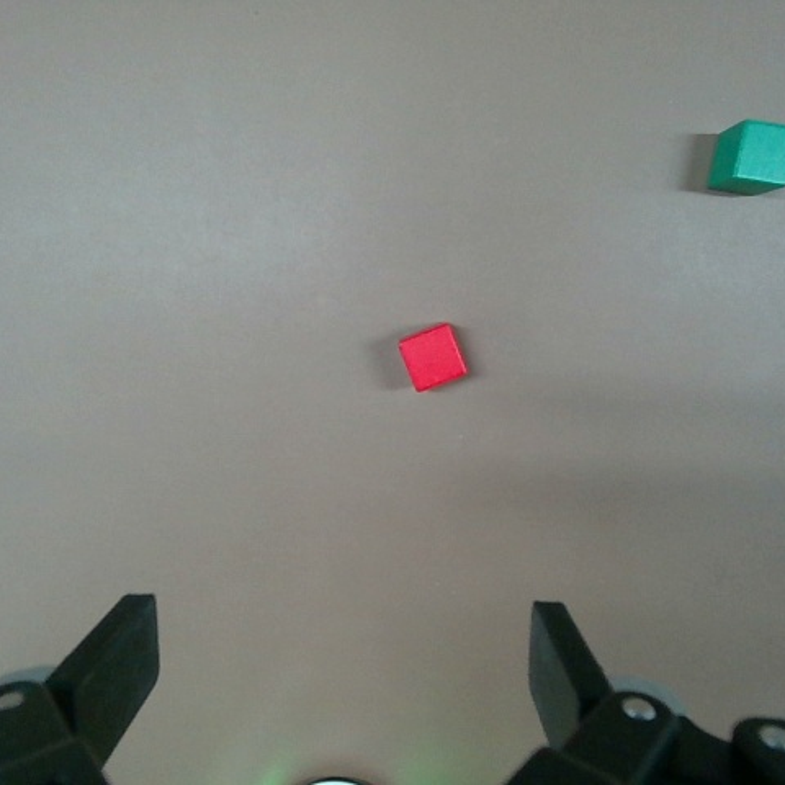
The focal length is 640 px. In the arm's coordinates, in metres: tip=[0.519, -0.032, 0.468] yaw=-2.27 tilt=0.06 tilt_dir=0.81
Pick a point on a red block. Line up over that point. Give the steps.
Red block: pixel (432, 355)
Where the gripper would land: (401, 421)
Offset right in the image: about 0.031 m
Offset up in the image: about 0.065 m
Image right, in the arm's axes = (cos(yaw), sin(yaw)) = (cos(-2.27), sin(-2.27)) = (-0.644, -0.765)
Image up, in the arm's axes = (-sin(yaw), cos(yaw)) = (0.765, -0.644)
Move = offset right * image right + offset up * image up = 0.031 * (-0.644, -0.765) + 0.065 * (0.765, -0.644) = (0.030, -0.066) m
New position = tip + move = (0.519, -0.032) + (0.030, -0.066) = (0.549, -0.098) m
Length of the move = sqrt(0.030^2 + (-0.066)^2) = 0.072 m
Lined up before moving (within 0.02 m)? 0.072 >= 0.02, so no
